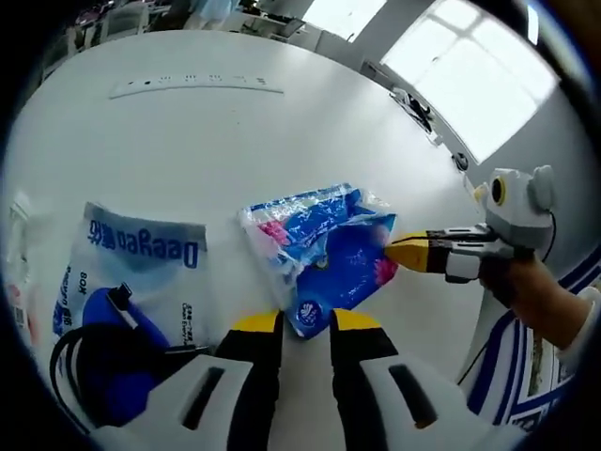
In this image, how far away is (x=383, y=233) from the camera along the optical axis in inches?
7.27

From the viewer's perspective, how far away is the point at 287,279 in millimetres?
128

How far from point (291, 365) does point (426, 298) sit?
19.5cm

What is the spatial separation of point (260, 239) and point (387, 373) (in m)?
0.12

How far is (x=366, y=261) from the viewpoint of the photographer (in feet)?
0.57

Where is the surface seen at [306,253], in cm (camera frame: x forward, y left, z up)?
(14.2, 0.0, -2.1)

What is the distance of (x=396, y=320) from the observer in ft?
0.56

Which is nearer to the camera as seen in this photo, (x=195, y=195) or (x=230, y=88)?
(x=195, y=195)

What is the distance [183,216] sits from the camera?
0.13 metres

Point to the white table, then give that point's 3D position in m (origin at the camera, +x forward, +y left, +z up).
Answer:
[188,141], at (0.156, 0.116, 0.080)

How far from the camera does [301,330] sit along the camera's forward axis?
0.12 m

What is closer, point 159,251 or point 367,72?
point 159,251

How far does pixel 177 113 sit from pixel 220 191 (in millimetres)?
126

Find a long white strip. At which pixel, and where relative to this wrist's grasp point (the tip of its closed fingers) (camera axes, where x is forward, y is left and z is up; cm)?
(195, 85), offset (7.8, 16.0, 25.2)

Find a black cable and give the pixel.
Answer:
[90, 361]

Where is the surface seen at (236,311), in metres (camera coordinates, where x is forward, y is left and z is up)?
(0.114, 0.046, -0.057)

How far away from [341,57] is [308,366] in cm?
170.4

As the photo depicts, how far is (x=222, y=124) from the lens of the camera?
187 mm

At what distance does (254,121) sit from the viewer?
8.43 inches

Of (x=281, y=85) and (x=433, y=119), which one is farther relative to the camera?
(x=433, y=119)
